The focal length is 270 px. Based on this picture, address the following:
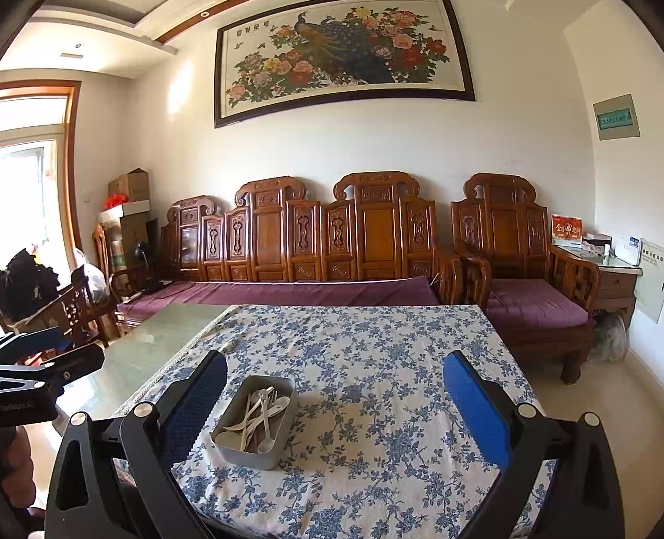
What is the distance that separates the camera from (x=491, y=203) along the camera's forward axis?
140.2 cm

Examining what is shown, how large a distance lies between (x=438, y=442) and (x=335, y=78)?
1.884m

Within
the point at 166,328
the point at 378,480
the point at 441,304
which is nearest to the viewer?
the point at 378,480

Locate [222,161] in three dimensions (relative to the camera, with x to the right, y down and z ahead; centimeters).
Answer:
(-80.3, -80.5, 174.7)

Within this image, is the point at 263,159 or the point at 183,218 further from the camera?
the point at 183,218

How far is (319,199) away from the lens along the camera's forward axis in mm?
1694

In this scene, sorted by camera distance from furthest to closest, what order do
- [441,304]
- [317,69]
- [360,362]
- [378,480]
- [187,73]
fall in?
[187,73]
[317,69]
[441,304]
[360,362]
[378,480]

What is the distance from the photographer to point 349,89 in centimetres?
143.4

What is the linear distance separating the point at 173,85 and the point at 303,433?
2651mm

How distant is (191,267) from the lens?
1.895m

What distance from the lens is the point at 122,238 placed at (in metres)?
1.628

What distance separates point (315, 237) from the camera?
166.5 cm

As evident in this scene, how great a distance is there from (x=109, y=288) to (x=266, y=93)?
5.984 feet

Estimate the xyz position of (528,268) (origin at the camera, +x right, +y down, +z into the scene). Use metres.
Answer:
(1.234, -0.020, 1.355)

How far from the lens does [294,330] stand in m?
0.857

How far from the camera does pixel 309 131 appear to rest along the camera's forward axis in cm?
158.1

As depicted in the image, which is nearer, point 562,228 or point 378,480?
point 378,480

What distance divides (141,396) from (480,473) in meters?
0.785

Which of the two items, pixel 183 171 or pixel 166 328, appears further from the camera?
pixel 183 171

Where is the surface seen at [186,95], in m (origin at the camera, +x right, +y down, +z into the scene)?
(-1.218, -1.468, 1.640)

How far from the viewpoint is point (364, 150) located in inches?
61.06

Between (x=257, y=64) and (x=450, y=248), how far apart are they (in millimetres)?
1846

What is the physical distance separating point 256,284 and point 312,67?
4.979 ft
